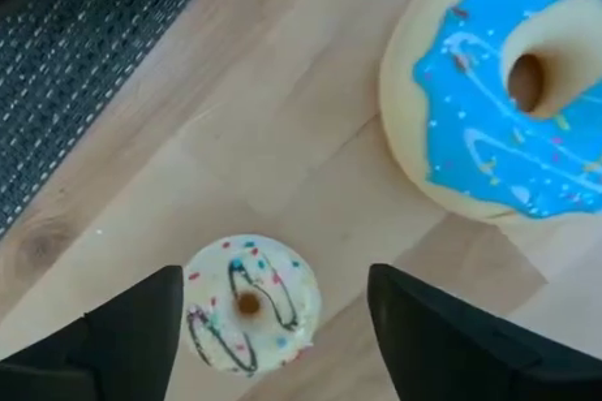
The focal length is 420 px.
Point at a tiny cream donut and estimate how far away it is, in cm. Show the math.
Pixel: (253, 297)
Edge pixels: (250, 375), (253, 235)
Apparent size = √((253 - 250)² + (375 - 235)²) = 140 px
True size ≈ 4.7 cm
Distance = focal length · true size / apparent size = 420 · 4.7 / 140 = 14.1 cm
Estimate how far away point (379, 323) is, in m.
0.097
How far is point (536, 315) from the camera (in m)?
0.154
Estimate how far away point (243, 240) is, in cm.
13.7
